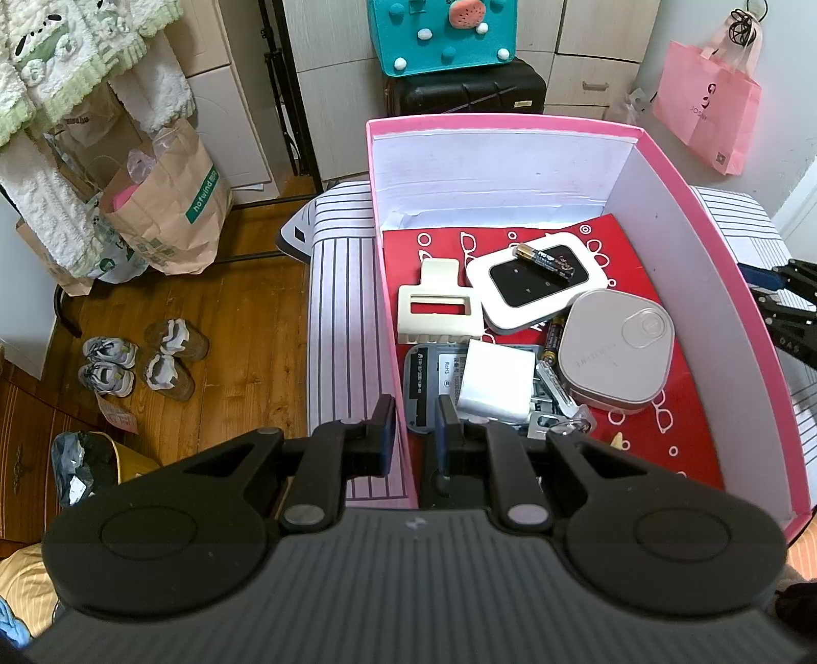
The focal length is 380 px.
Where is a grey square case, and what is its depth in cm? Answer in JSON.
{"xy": [612, 352], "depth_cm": 20.9}
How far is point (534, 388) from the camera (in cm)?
21.9
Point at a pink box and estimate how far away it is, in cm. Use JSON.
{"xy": [499, 119], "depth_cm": 22.0}
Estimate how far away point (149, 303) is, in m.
1.07
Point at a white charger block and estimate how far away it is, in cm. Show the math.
Pixel: (496, 377)
Opposite edges: (463, 375), (533, 389)
Size in pixels = sqrt((533 - 463)^2 + (389 - 375)^2) = 71 px
Actual size ≈ 4.1 cm
Depth = focal length * actual size / size in pixels = 380 * 4.1 / 71 = 21.9 cm
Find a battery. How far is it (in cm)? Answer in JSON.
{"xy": [548, 261], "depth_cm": 25.1}
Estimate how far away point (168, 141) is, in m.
0.72
